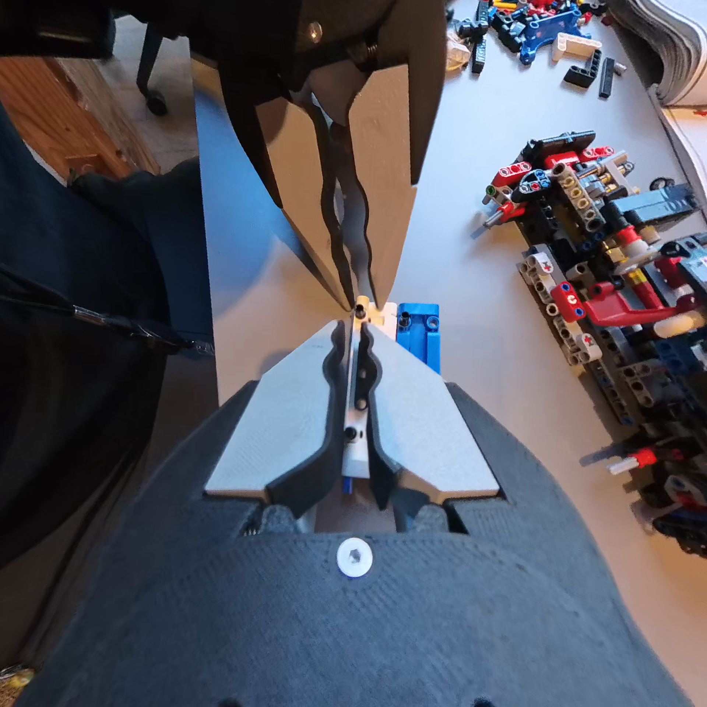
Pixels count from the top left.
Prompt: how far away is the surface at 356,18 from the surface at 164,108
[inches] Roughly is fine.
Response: 56 in

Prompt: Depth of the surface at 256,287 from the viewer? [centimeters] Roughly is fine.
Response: 18 cm

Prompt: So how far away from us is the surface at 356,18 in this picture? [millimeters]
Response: 105 mm

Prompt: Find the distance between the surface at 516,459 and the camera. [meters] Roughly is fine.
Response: 0.07 m

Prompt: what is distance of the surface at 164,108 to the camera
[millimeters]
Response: 1074 mm

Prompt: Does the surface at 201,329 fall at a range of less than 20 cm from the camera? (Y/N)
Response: N

